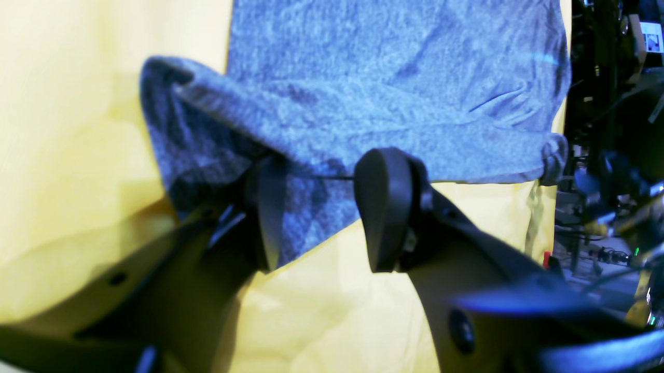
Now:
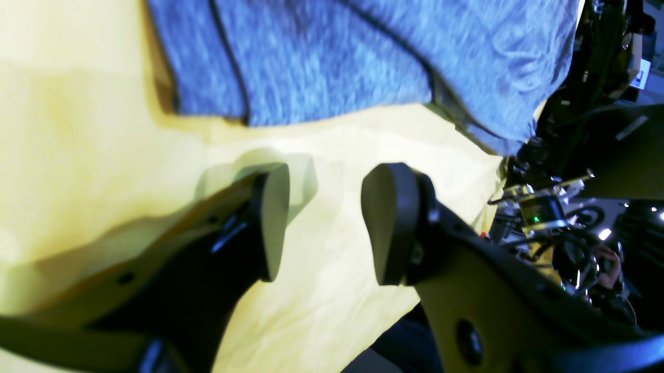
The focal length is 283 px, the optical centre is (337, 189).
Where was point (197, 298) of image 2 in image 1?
on the gripper
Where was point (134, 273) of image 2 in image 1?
on the gripper
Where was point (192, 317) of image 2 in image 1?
on the gripper
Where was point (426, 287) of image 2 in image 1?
on the gripper
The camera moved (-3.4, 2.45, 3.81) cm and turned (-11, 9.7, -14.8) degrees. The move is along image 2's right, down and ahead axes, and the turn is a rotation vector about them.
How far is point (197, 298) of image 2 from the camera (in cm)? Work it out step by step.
Match in image 1: it moves with the camera, so can't triangulate
Depth ≈ 7.0 cm
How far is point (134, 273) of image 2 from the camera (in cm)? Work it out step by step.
Match in image 1: it moves with the camera, so can't triangulate
Depth ≈ 5.9 cm
